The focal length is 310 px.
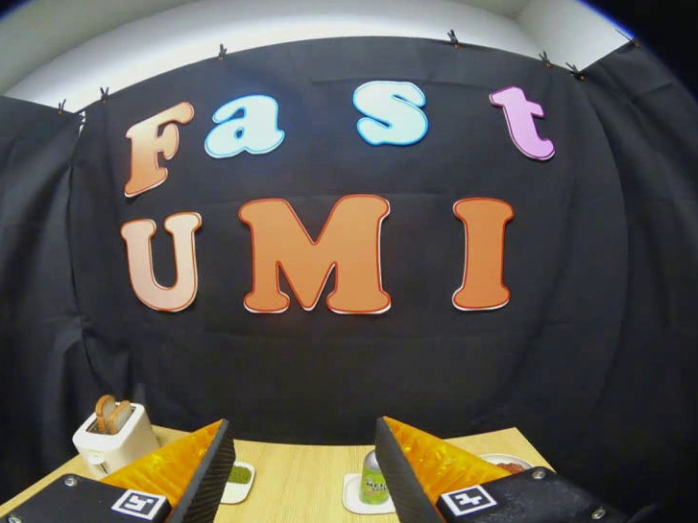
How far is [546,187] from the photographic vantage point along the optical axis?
684 millimetres

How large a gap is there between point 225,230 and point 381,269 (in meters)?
0.385

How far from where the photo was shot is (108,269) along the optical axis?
757 mm

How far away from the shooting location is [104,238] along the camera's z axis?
0.755 m

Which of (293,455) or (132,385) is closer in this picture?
(293,455)

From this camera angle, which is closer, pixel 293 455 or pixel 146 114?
pixel 293 455

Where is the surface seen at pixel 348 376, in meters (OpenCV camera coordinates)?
(0.004, 0.314, 0.706)

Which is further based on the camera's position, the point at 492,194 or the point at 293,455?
the point at 492,194

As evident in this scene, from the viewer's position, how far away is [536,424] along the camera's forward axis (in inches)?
27.73

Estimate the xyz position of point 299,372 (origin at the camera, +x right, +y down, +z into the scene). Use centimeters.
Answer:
(-11.7, 30.9, 71.2)

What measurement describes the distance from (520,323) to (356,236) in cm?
47.6

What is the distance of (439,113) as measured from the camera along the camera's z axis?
27.36 inches

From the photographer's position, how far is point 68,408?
23.72 inches

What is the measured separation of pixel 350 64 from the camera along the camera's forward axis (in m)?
0.711

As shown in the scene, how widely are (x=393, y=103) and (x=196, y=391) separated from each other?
1.034 meters

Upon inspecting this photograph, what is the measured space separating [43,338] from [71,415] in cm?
31.9

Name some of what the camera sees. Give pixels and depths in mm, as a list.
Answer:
- table (306,513): 374 mm

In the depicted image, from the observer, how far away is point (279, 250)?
706 millimetres
